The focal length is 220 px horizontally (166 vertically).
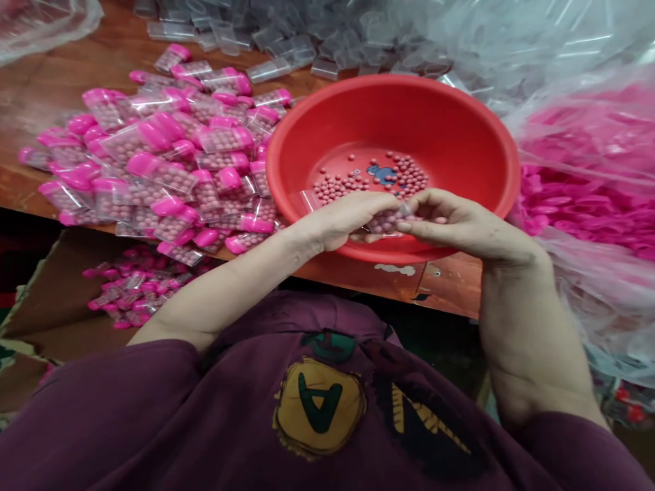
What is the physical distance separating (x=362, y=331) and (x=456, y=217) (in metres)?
0.27

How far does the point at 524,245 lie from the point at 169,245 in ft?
1.51

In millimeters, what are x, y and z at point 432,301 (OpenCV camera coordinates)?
(184, 130, 391)

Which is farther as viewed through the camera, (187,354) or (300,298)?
(300,298)

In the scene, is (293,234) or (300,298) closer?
(293,234)

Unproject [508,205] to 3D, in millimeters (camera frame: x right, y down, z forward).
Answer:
(239, -71, 294)

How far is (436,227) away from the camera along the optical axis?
225 mm

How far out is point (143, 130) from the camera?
0.24 meters

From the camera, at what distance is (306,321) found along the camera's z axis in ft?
1.15

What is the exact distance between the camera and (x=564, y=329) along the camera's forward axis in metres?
0.23

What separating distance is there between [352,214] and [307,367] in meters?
0.20

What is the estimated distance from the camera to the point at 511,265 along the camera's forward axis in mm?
230

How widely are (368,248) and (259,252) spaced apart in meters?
0.13

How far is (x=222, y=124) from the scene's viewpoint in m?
0.30

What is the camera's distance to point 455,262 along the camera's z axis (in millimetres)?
406

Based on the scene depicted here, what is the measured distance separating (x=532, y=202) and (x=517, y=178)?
13.9 cm

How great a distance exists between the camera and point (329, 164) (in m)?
0.38

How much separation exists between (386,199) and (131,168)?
11.44 inches

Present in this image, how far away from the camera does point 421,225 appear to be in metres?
0.23

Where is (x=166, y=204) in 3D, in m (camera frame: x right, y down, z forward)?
(-0.211, -0.072, 0.272)
